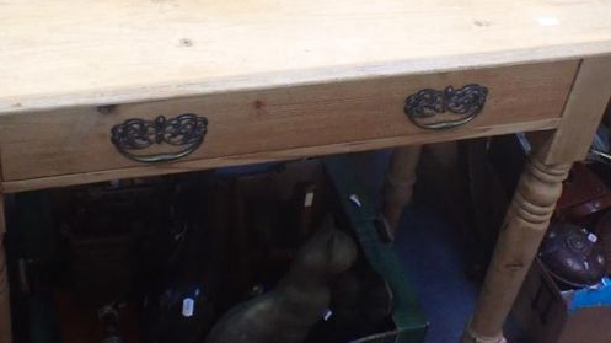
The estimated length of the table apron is 0.74 metres.
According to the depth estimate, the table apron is 1.92 metres from the camera.
